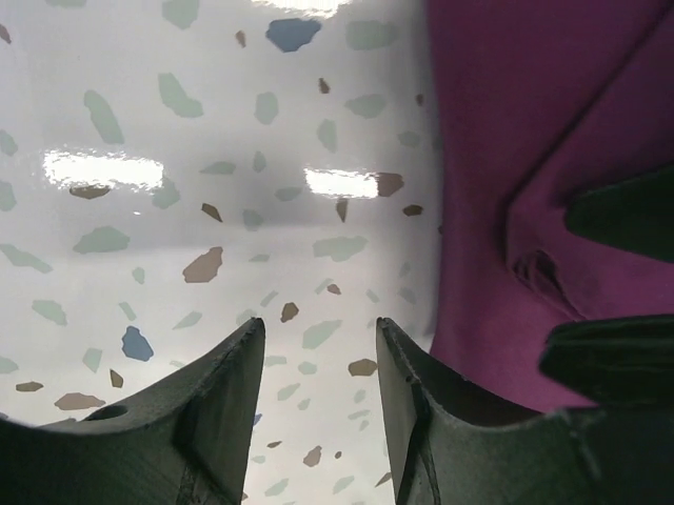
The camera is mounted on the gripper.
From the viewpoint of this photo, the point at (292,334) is 216 millimetres away.
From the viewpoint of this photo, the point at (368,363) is 242 millimetres away.
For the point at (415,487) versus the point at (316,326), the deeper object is the point at (316,326).
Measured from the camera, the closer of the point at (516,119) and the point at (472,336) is the point at (516,119).
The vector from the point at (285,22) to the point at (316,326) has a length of 141 millimetres.
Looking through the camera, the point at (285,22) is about 146 millimetres away.
